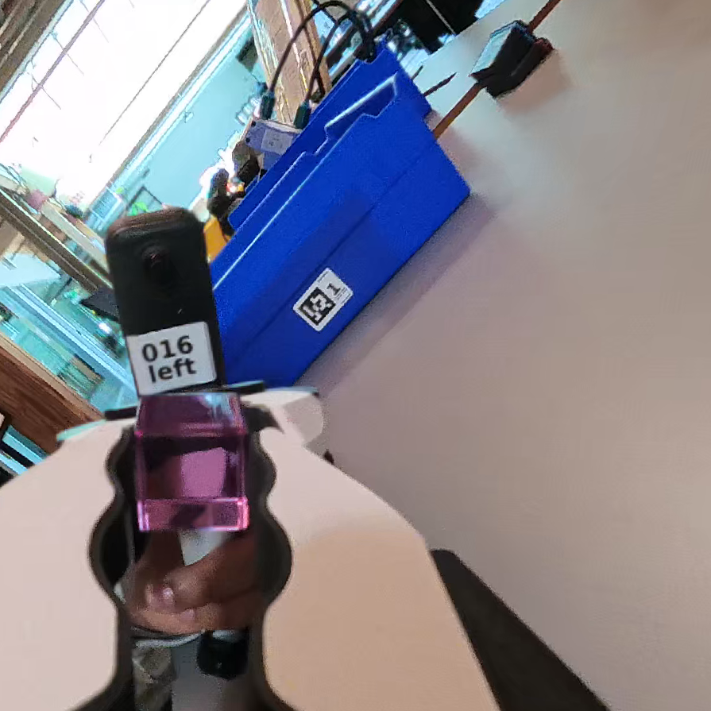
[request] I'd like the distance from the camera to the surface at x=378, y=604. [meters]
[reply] roughly 0.084 m
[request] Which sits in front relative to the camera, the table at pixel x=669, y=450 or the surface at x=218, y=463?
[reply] the surface at x=218, y=463
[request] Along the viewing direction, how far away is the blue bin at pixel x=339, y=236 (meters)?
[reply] roughly 0.520 m
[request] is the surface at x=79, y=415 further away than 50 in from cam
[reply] yes
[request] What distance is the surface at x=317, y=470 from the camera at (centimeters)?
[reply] roughly 11.3 cm
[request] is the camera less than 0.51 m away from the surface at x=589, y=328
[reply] yes
